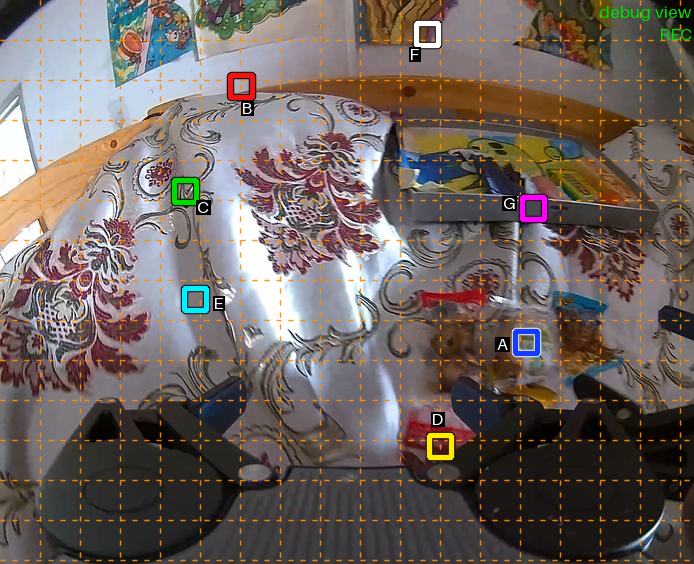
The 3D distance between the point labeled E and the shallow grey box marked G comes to 337 mm.
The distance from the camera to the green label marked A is 212 mm.
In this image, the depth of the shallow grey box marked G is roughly 287 mm.
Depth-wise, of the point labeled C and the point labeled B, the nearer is the point labeled C.
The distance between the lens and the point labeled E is 246 mm.
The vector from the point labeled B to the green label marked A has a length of 620 mm.
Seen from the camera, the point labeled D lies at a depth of 196 mm.
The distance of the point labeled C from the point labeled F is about 485 mm.
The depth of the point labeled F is 404 mm.
